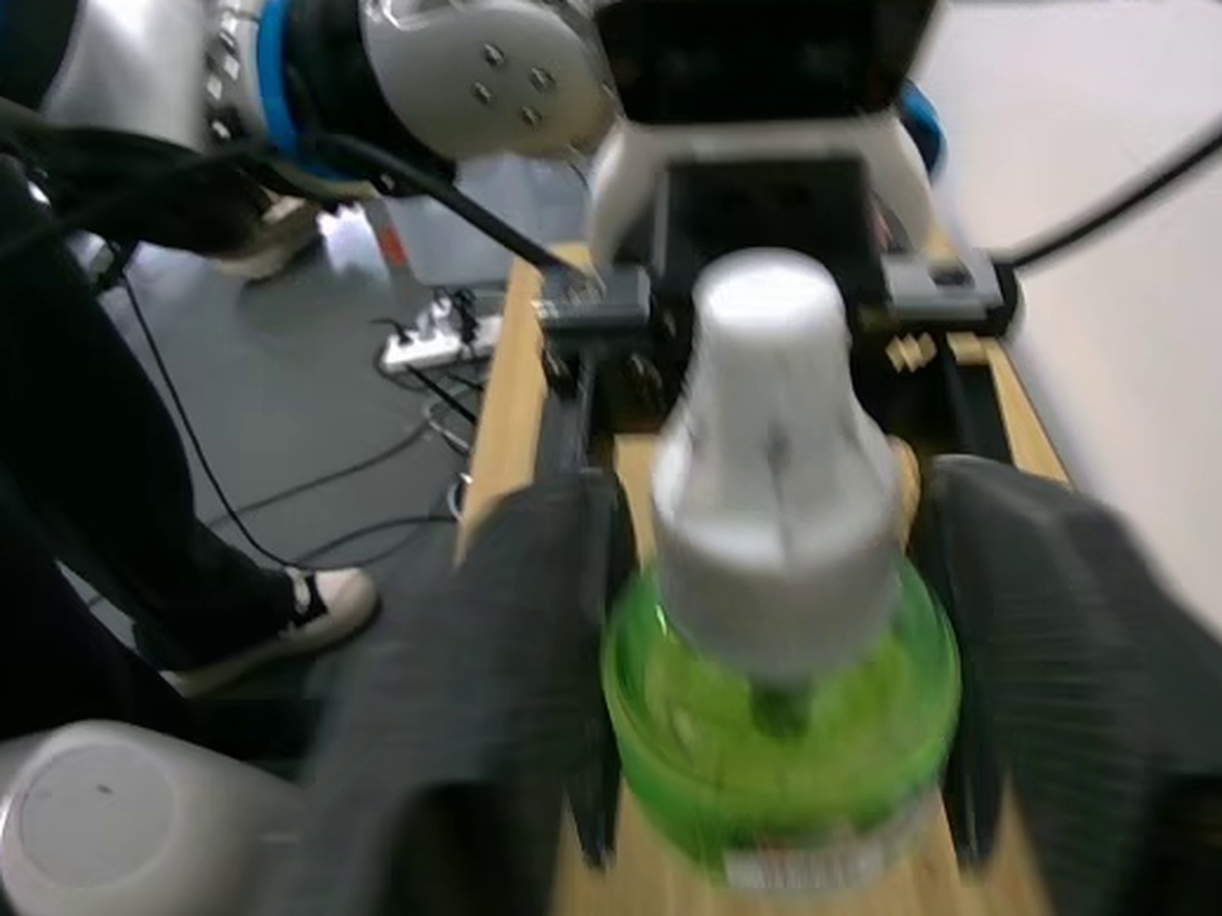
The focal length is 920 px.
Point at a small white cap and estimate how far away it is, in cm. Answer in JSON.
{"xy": [773, 479], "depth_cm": 8.0}
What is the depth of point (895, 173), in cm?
15.8
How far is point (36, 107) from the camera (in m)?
0.249
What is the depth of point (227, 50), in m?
0.251
